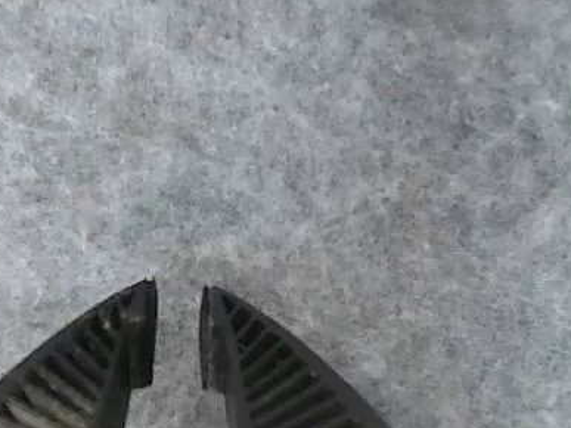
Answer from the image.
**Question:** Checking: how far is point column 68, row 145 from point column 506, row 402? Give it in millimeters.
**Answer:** 108 mm

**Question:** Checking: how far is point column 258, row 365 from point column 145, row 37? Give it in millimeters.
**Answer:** 74 mm

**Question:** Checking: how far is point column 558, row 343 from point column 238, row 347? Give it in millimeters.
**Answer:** 78 mm

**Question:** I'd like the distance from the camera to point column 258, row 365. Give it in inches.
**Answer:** 4.3 in

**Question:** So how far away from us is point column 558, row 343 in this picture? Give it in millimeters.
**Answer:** 152 mm

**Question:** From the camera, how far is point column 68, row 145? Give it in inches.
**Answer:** 5.3 in

